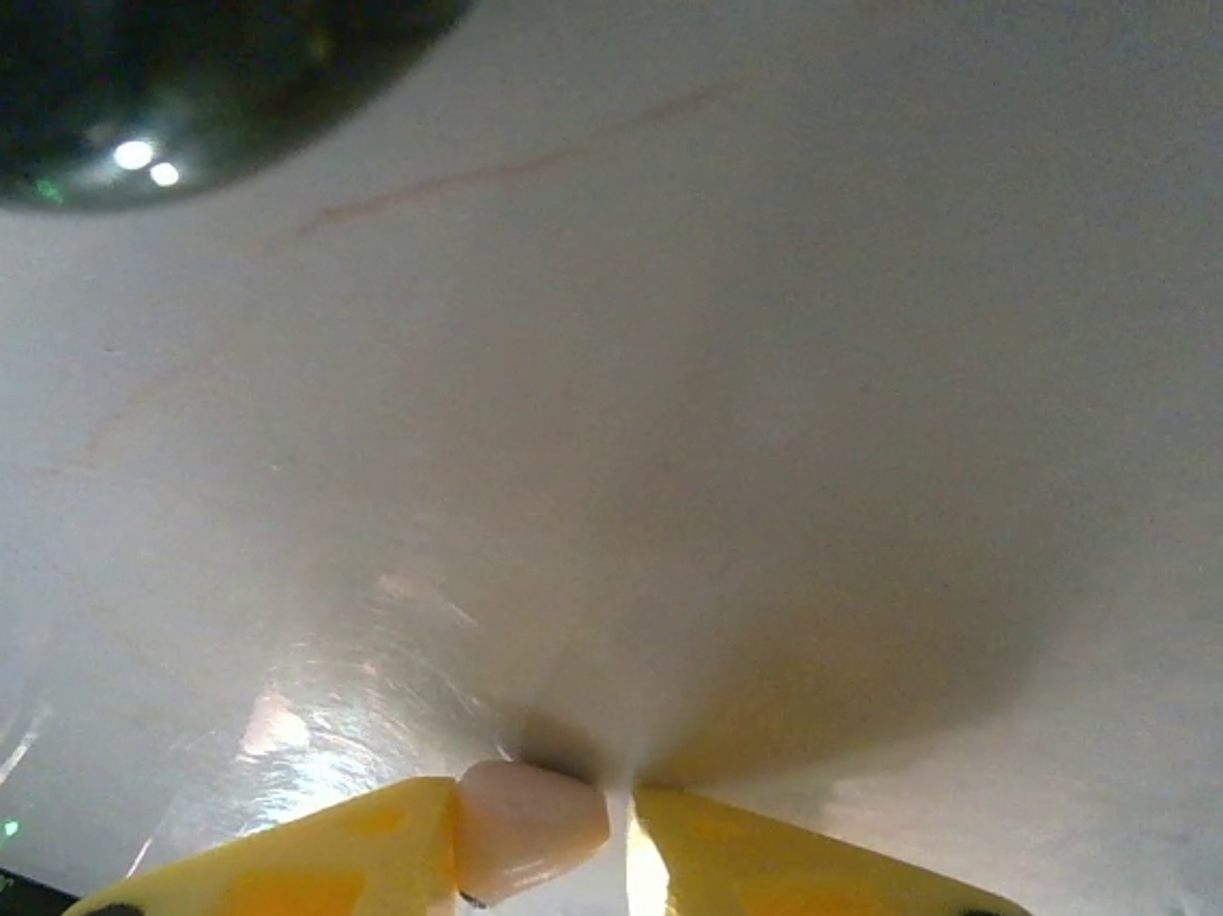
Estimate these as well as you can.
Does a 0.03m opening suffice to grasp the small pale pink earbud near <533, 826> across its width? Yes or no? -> yes
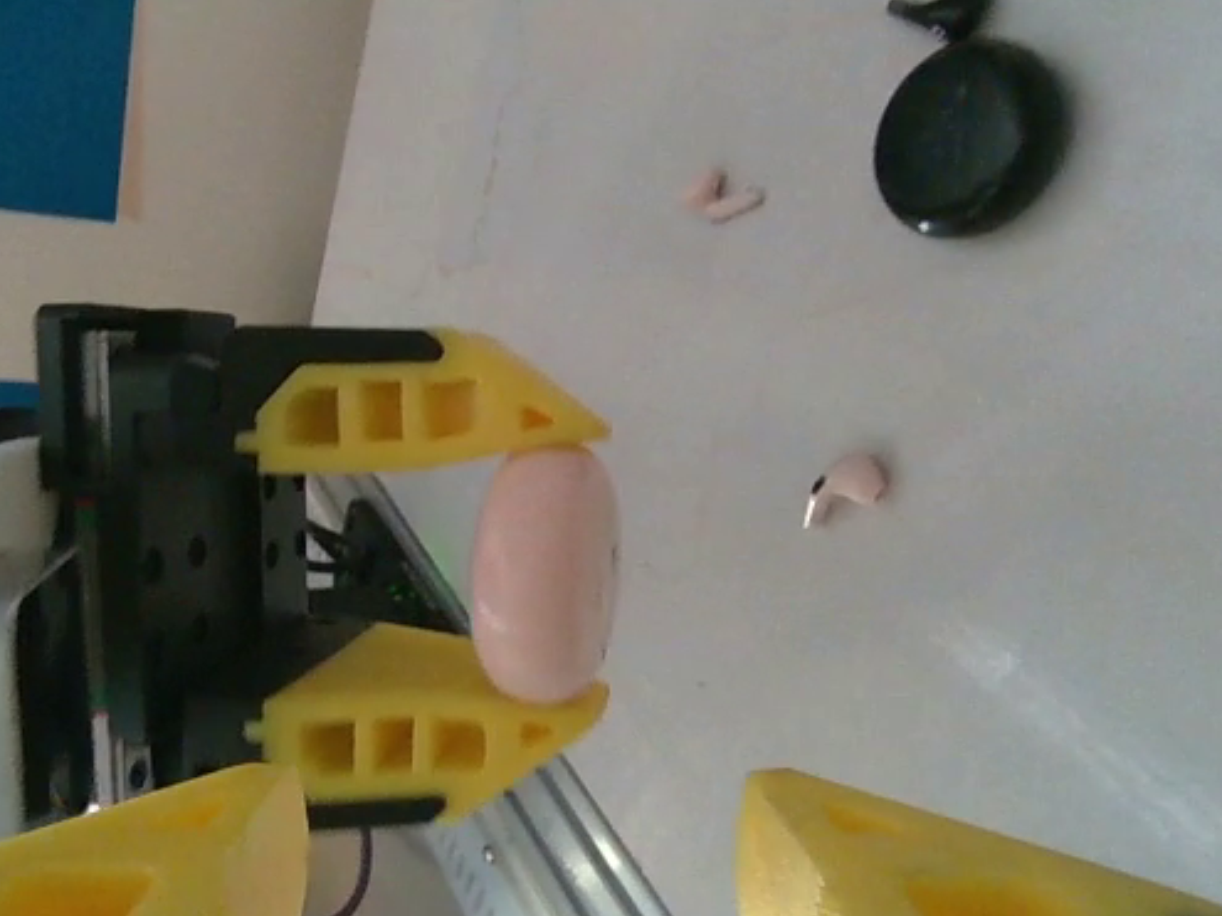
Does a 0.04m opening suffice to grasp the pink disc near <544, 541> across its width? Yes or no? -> yes
